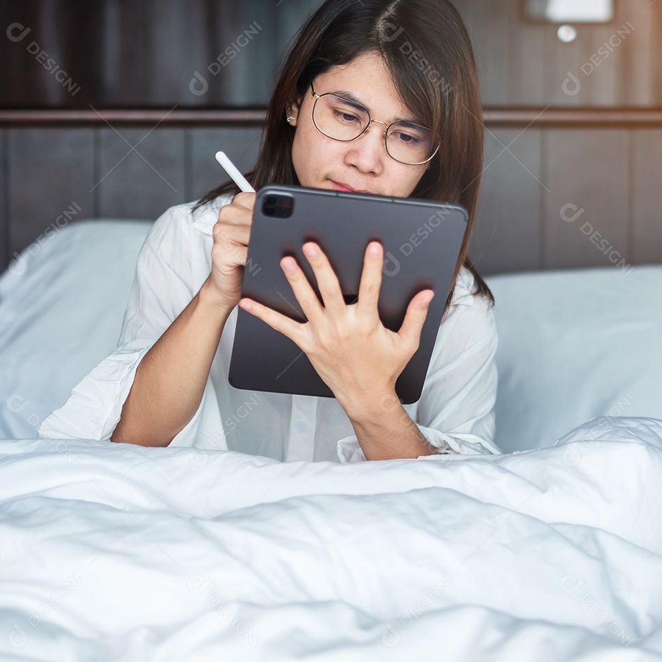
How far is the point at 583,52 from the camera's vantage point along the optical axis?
56.0 inches

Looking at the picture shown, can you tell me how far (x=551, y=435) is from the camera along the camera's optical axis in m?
0.95

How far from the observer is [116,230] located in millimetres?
1271

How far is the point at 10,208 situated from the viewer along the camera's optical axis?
142cm

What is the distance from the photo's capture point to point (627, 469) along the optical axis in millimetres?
575

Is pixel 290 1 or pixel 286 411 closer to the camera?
pixel 286 411

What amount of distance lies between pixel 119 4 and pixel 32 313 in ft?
2.26

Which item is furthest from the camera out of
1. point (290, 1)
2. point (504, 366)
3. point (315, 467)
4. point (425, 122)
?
point (290, 1)

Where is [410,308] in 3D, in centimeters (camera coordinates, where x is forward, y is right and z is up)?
(69, 8, 2)

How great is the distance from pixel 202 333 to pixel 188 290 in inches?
7.9

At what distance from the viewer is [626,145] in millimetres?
1426

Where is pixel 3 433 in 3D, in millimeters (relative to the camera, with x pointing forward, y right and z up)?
(1028, -493, -155)

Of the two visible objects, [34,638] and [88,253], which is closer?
[34,638]

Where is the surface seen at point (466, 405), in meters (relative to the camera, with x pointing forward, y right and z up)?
(0.92, 0.18, -0.10)

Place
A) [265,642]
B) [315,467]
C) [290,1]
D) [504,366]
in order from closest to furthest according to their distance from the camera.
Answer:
[265,642] → [315,467] → [504,366] → [290,1]

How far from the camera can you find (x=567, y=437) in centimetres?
66

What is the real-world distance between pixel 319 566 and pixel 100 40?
4.27 ft

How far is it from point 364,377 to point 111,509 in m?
0.30

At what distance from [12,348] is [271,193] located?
0.71 metres

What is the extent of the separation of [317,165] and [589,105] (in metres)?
0.84

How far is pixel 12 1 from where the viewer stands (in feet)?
4.61

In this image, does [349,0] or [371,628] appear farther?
[349,0]

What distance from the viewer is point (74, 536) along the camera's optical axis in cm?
47
